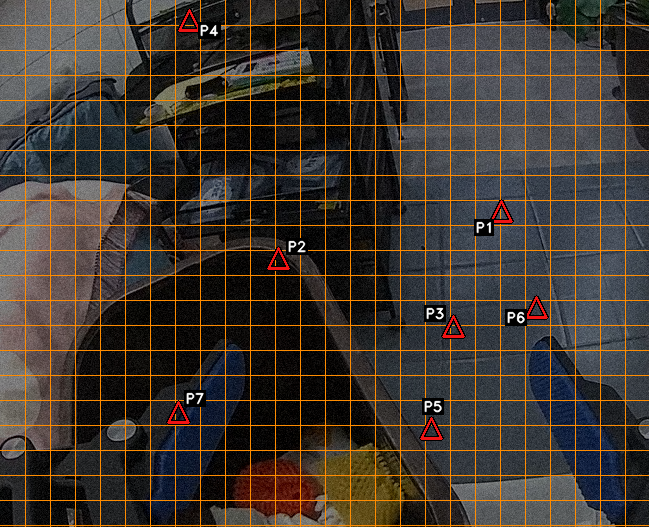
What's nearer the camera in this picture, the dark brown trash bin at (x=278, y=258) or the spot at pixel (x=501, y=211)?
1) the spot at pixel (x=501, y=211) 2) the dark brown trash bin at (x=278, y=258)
2

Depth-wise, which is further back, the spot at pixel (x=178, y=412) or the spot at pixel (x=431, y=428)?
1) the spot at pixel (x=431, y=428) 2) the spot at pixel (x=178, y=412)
1

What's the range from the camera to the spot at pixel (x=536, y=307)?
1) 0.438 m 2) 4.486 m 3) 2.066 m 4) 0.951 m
4

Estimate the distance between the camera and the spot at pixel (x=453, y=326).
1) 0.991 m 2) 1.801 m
1

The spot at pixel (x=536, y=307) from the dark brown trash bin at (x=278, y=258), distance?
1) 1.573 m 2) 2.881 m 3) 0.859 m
3

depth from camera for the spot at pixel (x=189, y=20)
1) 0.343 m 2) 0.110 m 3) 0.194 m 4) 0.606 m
4

